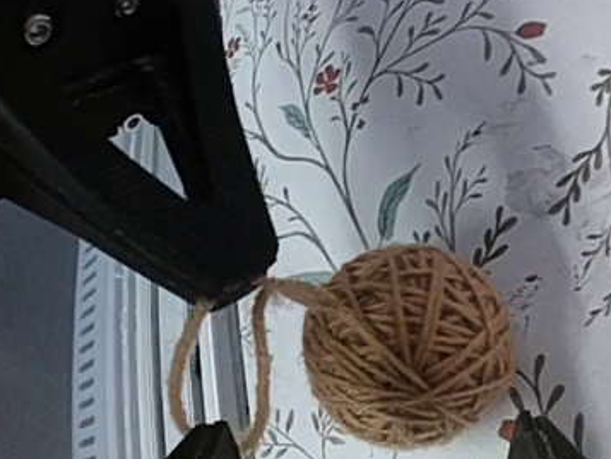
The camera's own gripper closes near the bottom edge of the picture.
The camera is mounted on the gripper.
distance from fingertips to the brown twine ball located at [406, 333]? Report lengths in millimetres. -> 33mm
